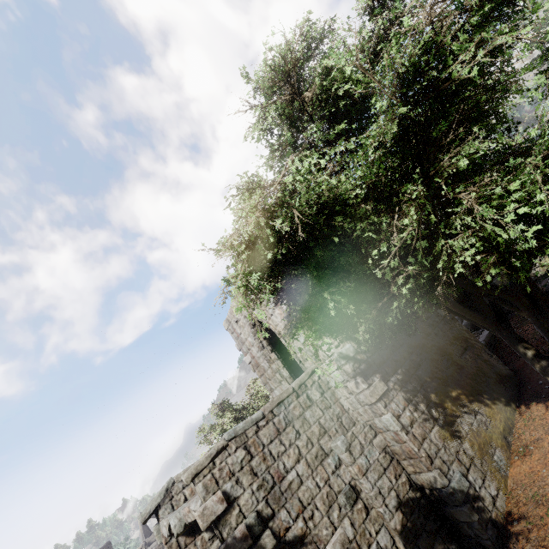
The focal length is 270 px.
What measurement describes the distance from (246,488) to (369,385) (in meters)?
4.22

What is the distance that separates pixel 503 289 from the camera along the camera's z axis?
552 cm

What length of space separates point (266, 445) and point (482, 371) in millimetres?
8145

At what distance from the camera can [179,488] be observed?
8.78m

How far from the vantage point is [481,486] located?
7.29 m

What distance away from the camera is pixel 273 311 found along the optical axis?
10.3 metres

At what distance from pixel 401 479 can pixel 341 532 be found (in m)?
2.15

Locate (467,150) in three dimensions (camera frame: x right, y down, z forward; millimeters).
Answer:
(2561, -1641, 3635)

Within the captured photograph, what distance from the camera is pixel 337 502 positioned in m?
7.16

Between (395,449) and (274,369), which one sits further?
(274,369)

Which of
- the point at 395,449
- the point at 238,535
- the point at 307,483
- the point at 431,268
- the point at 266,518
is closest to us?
the point at 431,268

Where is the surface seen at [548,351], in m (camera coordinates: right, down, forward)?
(10.05, 2.82, 10.07)

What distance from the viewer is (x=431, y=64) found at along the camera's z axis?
11.0ft

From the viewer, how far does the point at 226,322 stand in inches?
553

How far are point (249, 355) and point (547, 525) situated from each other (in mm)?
10288

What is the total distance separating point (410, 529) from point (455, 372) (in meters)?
4.81

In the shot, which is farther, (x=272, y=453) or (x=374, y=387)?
(x=374, y=387)

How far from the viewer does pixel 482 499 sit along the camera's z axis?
23.3ft

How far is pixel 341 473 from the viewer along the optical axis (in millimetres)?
7594

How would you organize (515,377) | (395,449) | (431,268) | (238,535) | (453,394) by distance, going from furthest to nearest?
(515,377)
(453,394)
(395,449)
(238,535)
(431,268)

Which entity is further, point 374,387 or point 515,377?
point 515,377

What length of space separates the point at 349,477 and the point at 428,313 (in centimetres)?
660

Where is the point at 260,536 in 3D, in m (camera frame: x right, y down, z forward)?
(-0.32, 5.99, 6.27)
